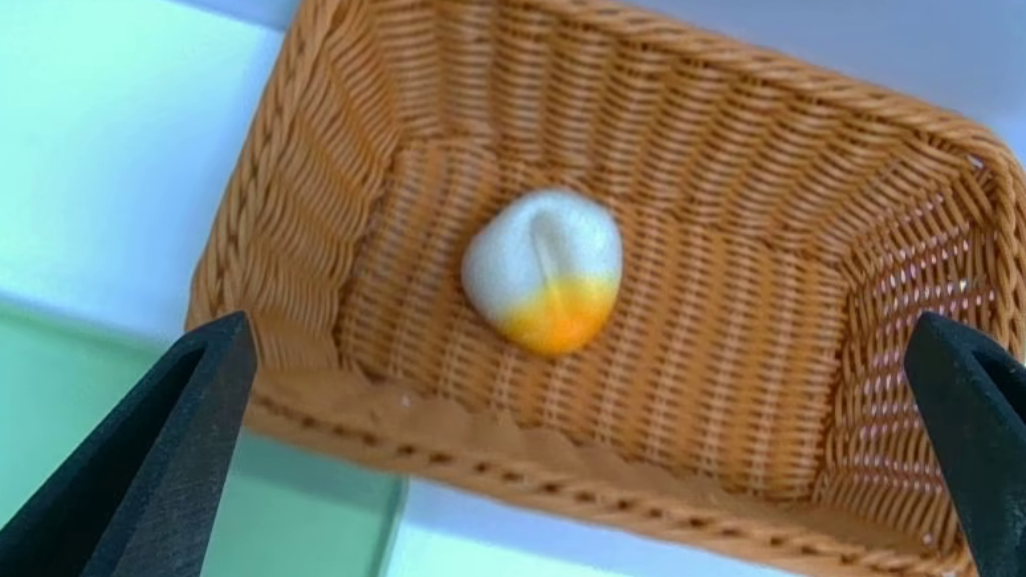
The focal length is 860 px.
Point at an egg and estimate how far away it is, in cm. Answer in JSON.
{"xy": [545, 255], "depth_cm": 34.5}
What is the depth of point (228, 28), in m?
0.413
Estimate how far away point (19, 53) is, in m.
0.394
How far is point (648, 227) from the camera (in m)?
0.404
